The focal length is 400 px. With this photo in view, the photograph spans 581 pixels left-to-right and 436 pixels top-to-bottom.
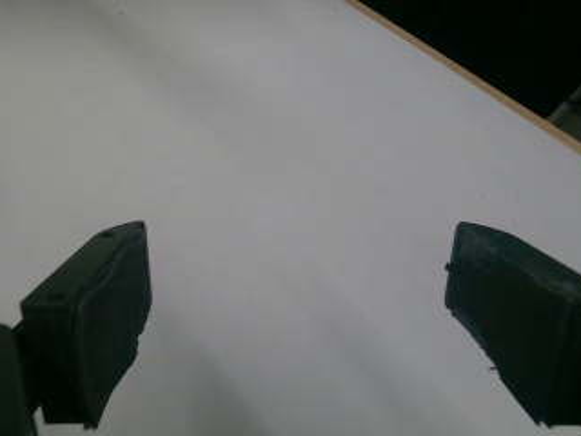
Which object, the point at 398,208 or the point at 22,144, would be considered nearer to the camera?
the point at 22,144

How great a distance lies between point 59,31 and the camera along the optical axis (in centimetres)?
24.9

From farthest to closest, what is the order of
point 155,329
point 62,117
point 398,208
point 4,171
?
point 398,208 > point 62,117 > point 4,171 > point 155,329

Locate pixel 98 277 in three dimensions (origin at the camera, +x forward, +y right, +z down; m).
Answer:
(0.068, -0.034, 0.011)

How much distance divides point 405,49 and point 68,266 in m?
0.439

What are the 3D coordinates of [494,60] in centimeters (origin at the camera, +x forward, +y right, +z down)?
(159.9, 80.1, -61.8)

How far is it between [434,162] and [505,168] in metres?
0.071

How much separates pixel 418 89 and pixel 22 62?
0.310 m

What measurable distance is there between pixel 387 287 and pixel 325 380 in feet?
0.198

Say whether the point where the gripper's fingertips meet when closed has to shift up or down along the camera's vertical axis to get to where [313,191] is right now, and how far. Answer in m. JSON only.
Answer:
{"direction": "up", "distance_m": 0.021}

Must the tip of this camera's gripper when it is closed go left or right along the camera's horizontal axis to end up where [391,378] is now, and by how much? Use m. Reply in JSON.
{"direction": "right", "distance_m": 0.039}

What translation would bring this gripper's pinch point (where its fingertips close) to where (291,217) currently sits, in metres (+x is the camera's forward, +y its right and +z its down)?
(0.090, -0.001, -0.007)

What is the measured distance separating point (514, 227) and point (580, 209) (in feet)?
0.278

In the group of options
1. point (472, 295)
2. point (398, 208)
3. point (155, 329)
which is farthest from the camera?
point (398, 208)

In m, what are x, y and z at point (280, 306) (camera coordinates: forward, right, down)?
(0.165, -0.004, 0.037)

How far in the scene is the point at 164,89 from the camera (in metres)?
0.242

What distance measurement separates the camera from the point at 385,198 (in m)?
0.239

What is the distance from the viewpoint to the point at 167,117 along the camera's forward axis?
8.84 inches

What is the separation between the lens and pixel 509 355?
7.7cm

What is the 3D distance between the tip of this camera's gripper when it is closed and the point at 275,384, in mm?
62

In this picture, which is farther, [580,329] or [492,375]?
[492,375]

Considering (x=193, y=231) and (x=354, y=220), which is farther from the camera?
(x=354, y=220)

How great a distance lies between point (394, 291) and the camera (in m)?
0.192

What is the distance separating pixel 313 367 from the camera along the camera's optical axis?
15.2cm

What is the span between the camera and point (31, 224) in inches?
5.94

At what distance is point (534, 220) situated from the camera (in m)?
0.276

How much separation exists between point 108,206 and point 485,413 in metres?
0.180
